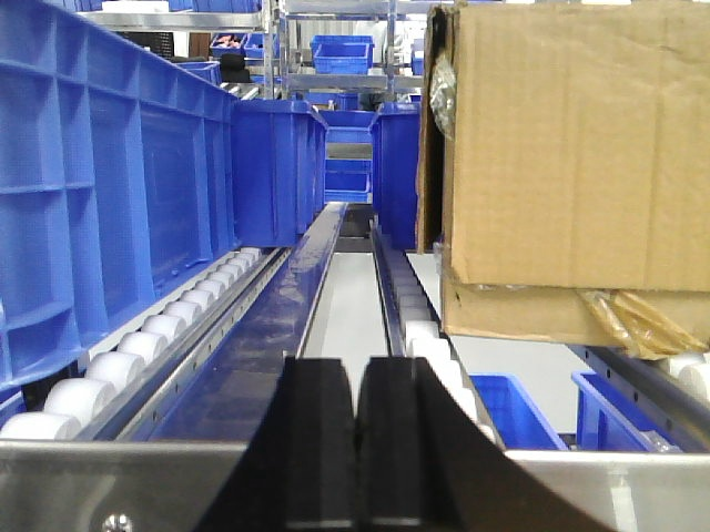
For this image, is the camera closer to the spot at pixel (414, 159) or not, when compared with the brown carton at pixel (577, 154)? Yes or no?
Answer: No
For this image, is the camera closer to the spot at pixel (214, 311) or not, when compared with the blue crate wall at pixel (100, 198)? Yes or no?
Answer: No
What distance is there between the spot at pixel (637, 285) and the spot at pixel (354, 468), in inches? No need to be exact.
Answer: Approx. 12 in
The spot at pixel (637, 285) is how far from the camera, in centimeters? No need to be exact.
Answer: Approx. 34 cm
